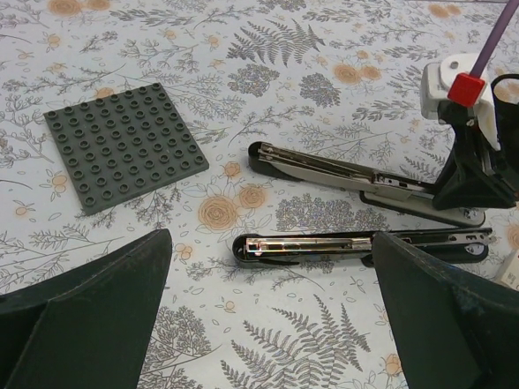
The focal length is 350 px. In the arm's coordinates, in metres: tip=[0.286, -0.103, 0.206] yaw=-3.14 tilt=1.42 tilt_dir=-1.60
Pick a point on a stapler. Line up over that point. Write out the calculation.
Stapler: at (309, 243)
Where the gripper would land: (227, 323)
Gap right in the image ≈ 0.069 m
Gap up in the image ≈ 0.070 m
Image right, in the arm's axes = (cos(yaw), sin(yaw)) = (cos(-3.14), sin(-3.14)) = (-1.000, -0.002)
Image up, in the arm's axes = (-sin(yaw), cos(yaw)) = (0.002, -1.000)
Move = gap right * image right + gap up * image up = 0.069 * (-1.000, -0.002) + 0.070 * (0.002, -1.000) = (-0.069, -0.070) m
Target = tip + move = (0.286, -0.103) + (-0.069, -0.070) = (0.217, -0.173) m
Distance to move = sqrt((-0.069)^2 + (-0.070)^2) = 0.098 m
Lined up before the move (within 0.02 m)? 0.098 >= 0.02, so no
